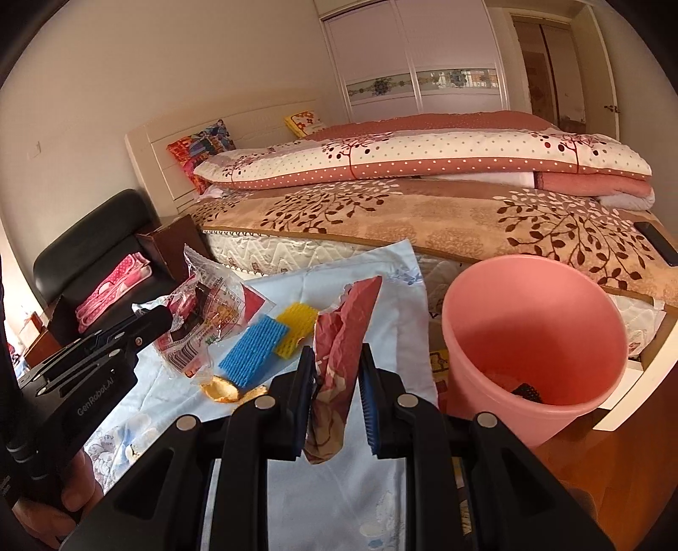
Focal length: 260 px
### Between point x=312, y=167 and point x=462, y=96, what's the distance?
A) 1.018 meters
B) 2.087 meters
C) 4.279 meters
B)

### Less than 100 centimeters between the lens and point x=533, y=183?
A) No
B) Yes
B)

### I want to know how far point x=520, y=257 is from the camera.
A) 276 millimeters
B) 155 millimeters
A)

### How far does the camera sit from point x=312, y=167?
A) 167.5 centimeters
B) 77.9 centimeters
B)

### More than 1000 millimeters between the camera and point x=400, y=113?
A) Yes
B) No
A)

